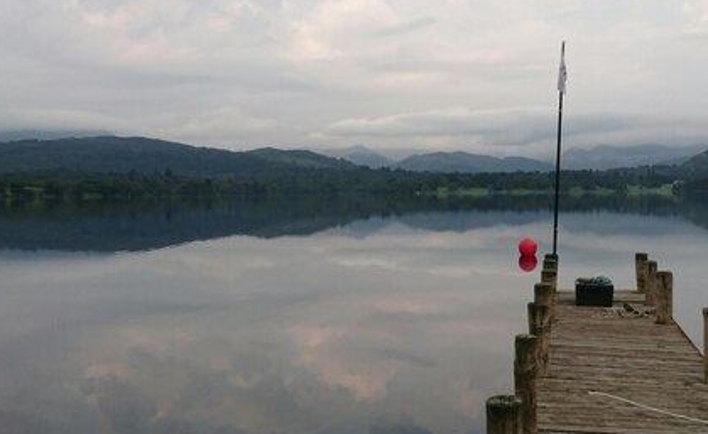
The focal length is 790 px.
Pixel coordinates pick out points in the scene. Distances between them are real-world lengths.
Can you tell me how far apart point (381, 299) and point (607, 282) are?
1662 centimetres

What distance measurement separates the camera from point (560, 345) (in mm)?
18500

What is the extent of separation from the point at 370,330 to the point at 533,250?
459 inches

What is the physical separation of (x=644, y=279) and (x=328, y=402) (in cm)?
1212

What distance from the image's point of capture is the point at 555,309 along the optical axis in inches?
902

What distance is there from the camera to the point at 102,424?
18997 mm

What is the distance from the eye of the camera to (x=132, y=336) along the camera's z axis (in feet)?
99.7

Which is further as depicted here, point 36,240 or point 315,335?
point 36,240

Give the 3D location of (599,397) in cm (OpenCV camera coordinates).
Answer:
(431, 319, 1391)

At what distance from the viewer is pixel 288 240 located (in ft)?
248

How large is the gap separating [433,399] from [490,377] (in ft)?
9.72

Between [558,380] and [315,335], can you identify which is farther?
[315,335]

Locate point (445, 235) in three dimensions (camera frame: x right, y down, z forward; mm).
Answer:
(9093, 1894, 79269)

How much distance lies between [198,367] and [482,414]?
32.7 ft

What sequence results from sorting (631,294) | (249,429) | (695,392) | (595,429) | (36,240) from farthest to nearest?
(36,240), (631,294), (249,429), (695,392), (595,429)

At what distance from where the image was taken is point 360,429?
18186 mm

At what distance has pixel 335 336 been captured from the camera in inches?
1189

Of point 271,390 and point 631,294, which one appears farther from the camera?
point 631,294

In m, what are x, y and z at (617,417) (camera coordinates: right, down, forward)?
(4.22, 3.23, 12.64)

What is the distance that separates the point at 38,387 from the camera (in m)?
22.9

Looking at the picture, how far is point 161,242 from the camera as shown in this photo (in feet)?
243

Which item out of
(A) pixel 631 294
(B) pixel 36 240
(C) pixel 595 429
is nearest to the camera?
(C) pixel 595 429

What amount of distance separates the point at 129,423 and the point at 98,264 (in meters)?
39.2
